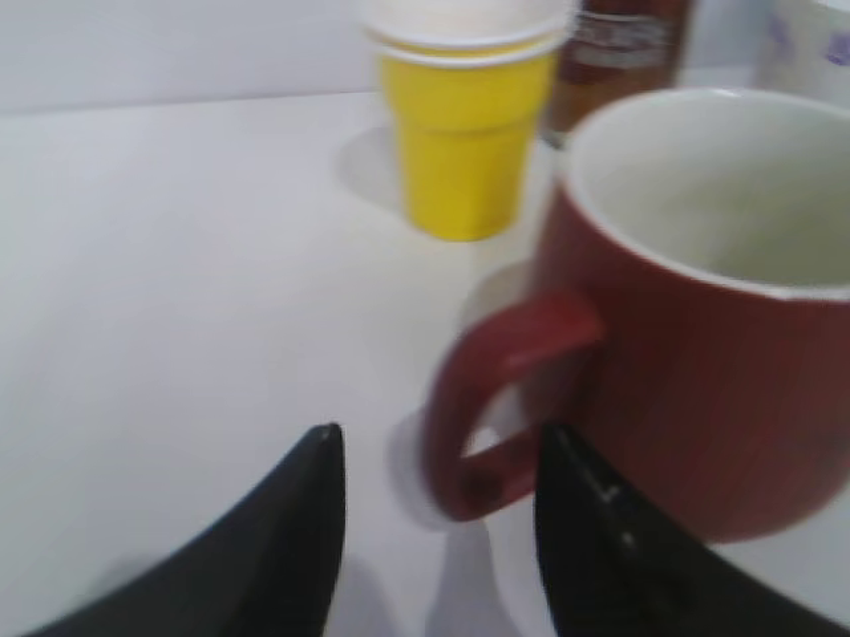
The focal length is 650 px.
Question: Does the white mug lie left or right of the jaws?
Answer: Right

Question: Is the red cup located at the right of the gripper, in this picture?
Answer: Yes

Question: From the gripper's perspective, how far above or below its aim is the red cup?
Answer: 16 mm up

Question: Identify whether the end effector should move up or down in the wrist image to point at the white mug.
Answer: Up

